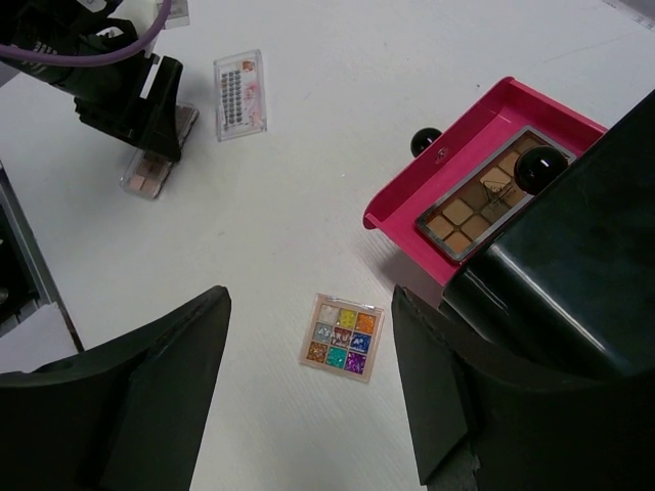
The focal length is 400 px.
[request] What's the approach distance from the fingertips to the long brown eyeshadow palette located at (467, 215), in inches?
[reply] 5.8 inches
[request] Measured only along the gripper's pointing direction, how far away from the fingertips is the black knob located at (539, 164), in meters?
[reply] 0.111 meters
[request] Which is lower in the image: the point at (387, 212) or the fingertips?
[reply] the fingertips
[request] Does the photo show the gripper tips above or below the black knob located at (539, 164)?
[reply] below
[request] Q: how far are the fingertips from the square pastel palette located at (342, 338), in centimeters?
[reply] 24.5 centimeters
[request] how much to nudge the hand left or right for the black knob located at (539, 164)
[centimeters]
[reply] 13.3 centimeters to the right
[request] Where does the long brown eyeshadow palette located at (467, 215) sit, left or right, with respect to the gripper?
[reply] right
